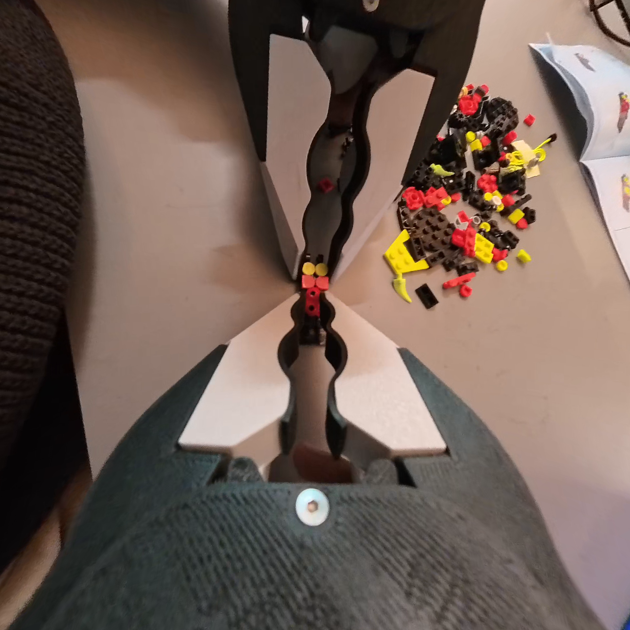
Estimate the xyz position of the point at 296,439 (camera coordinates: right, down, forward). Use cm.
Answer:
(-1.0, 6.9, 15.0)

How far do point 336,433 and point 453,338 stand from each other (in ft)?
0.478

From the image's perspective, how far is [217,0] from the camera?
191mm

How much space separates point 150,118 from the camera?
0.539 ft

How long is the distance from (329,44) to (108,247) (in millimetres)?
143

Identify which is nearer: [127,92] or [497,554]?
[497,554]

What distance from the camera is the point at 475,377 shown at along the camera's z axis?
7.33 inches

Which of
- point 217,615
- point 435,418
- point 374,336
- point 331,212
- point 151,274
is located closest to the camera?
point 217,615

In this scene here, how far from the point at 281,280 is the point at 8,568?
19.5 centimetres

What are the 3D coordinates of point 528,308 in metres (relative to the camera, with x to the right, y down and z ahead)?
(0.163, -0.004, 0.209)

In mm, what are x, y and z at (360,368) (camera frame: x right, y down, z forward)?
(14, 17, 86)

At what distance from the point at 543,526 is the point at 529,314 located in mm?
203

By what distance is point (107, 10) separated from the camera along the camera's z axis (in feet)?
0.558

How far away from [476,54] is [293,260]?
275 millimetres

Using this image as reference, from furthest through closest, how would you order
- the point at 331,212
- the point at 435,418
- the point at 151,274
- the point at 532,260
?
the point at 532,260 → the point at 331,212 → the point at 151,274 → the point at 435,418

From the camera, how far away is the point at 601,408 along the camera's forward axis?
0.680ft

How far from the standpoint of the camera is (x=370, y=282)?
0.593 feet

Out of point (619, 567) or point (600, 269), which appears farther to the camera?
point (600, 269)

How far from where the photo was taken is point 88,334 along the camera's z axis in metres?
0.136

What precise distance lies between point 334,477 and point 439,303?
0.426 ft

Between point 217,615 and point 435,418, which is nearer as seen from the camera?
point 217,615

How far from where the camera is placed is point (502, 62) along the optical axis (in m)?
0.256

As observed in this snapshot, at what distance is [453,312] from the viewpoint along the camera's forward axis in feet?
0.630
